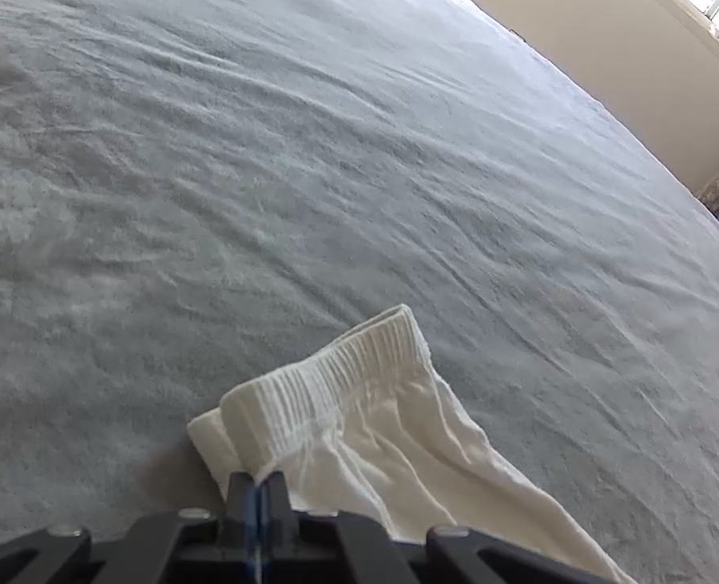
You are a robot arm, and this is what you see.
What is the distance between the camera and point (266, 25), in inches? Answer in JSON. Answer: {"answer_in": 20.3}
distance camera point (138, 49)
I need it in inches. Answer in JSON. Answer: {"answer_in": 14.4}
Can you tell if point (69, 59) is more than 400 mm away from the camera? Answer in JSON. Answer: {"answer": false}
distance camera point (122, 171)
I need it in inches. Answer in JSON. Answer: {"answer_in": 10.7}
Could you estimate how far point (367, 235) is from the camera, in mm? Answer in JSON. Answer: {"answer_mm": 344}
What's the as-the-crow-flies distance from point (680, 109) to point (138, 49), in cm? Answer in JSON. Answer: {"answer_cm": 242.0}
